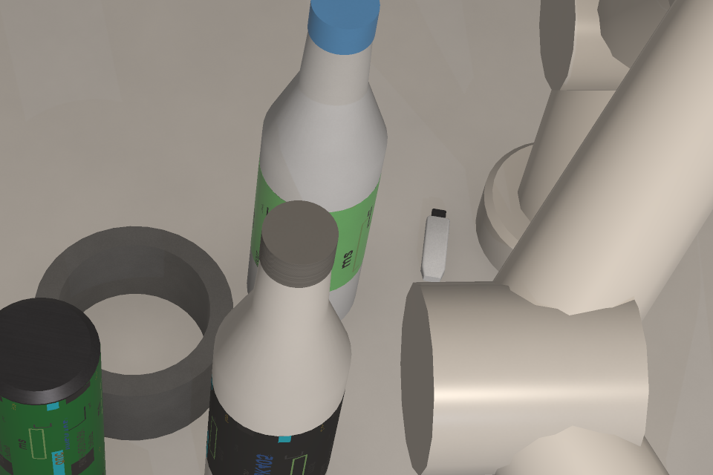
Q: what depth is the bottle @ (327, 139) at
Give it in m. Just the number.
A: 0.745
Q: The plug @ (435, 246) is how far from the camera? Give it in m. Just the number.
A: 0.906
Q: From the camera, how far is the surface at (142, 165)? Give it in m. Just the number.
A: 0.924
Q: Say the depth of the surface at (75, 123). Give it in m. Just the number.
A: 0.935
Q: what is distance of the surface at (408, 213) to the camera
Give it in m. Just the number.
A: 0.925
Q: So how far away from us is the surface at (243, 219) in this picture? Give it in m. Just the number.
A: 0.911
